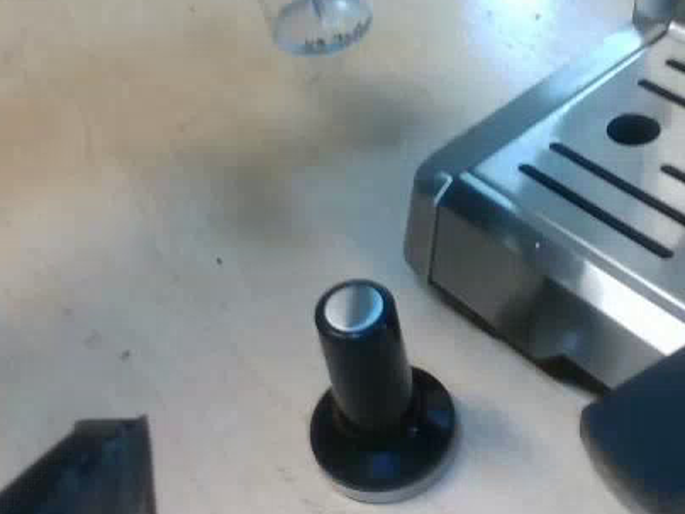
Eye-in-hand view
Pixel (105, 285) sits 0.43 m from the camera.
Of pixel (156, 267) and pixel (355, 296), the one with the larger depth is pixel (156, 267).
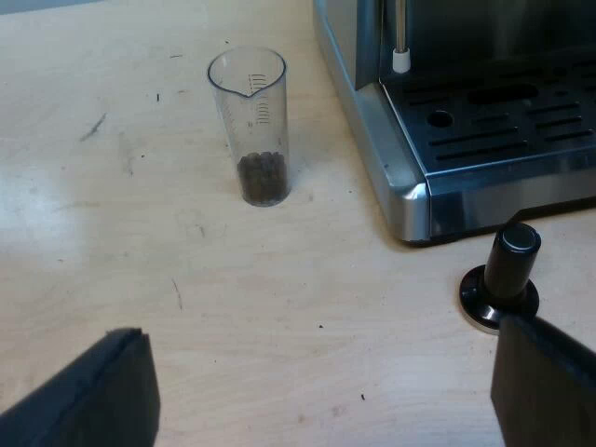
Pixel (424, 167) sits 0.38 m from the camera.
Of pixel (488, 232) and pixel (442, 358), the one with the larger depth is pixel (488, 232).
